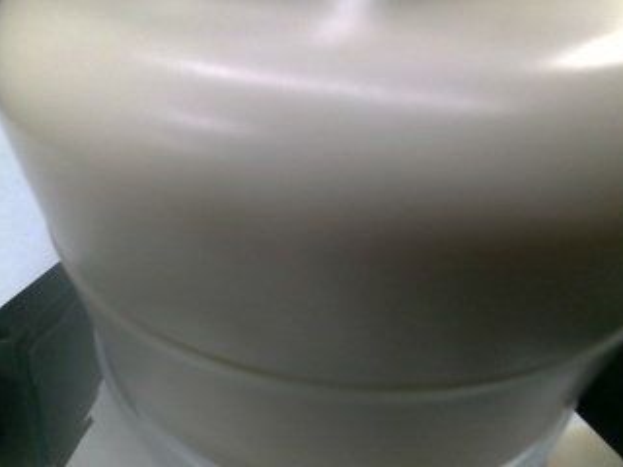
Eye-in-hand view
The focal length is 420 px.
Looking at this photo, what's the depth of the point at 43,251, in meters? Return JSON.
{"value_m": 0.168}
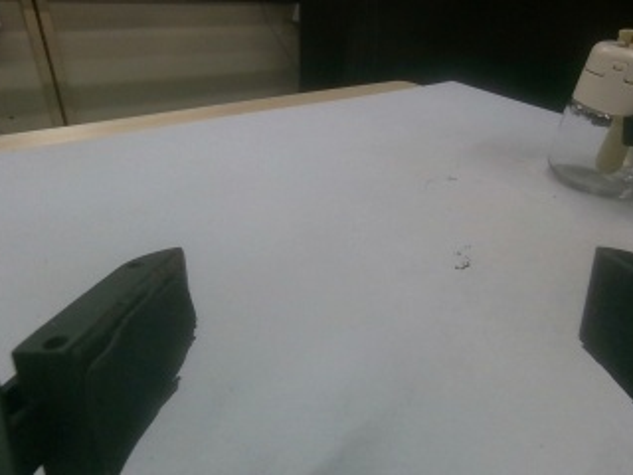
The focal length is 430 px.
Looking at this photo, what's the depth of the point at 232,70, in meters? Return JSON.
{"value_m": 1.649}
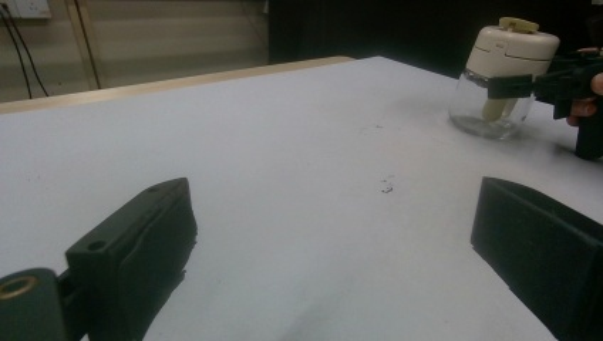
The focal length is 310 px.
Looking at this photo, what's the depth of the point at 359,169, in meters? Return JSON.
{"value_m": 0.283}
